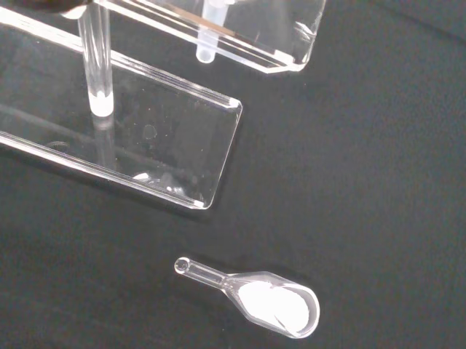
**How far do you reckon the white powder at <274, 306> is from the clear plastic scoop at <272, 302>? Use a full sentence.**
The clear plastic scoop at <272, 302> lies at a distance from the white powder at <274, 306> of about 3mm.

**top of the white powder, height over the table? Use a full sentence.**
Measured up from the table, the highest point of the white powder is at 15mm.

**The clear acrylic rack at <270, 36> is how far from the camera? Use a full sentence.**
The picture puts the clear acrylic rack at <270, 36> at a depth of 168mm.

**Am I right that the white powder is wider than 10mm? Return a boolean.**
True

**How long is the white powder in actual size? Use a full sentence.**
Measured along its longest side, the white powder is about 52mm.

